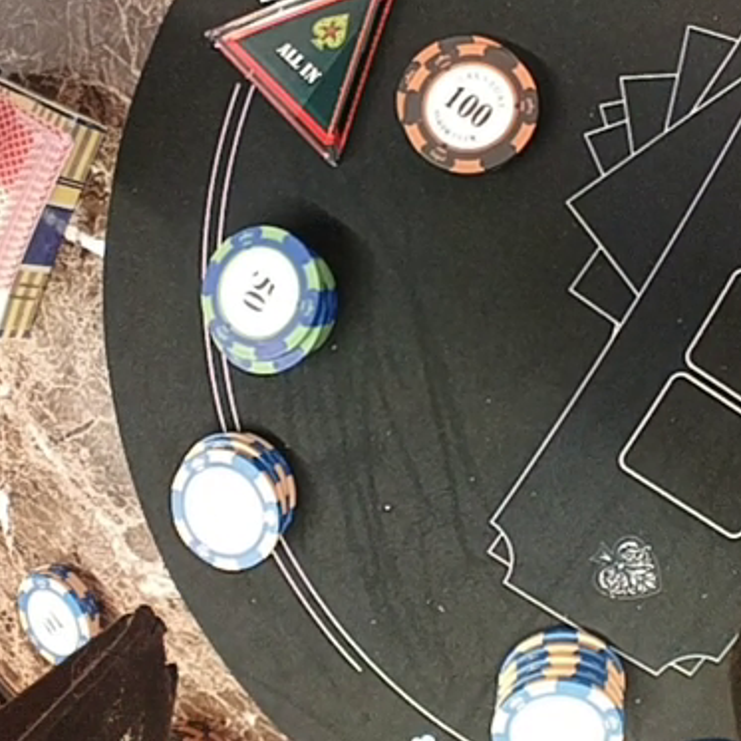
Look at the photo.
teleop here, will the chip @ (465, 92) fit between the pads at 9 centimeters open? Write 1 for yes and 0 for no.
1
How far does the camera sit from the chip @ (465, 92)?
About 19.1 centimeters.
